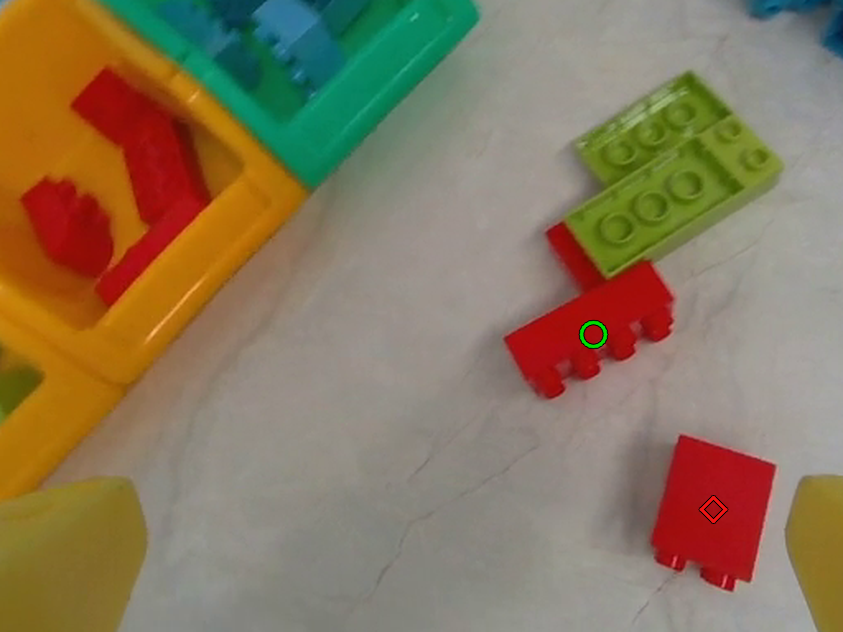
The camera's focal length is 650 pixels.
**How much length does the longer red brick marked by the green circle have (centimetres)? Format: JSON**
{"value_cm": 6.2}

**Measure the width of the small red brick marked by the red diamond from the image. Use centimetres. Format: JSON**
{"value_cm": 3.2}

